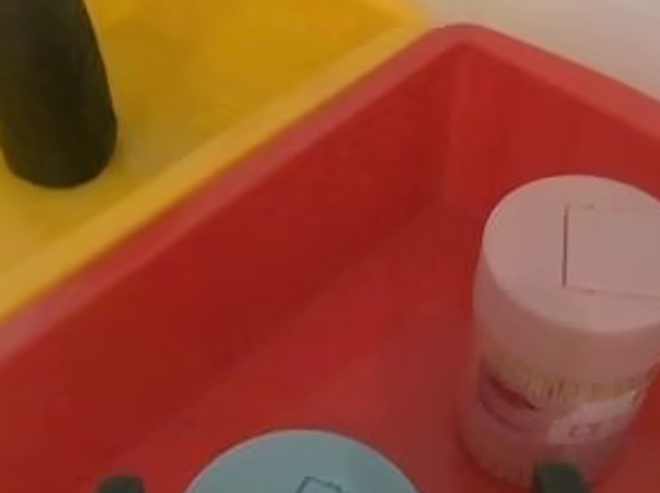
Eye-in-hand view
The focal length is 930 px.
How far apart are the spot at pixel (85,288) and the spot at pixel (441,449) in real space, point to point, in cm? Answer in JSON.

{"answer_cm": 13}

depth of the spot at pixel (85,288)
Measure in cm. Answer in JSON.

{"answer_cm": 26}

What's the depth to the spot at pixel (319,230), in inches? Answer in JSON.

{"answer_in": 13}

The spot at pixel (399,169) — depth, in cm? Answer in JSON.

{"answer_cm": 35}

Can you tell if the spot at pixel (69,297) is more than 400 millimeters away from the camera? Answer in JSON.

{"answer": false}

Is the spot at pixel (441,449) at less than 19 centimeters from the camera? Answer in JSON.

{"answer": false}

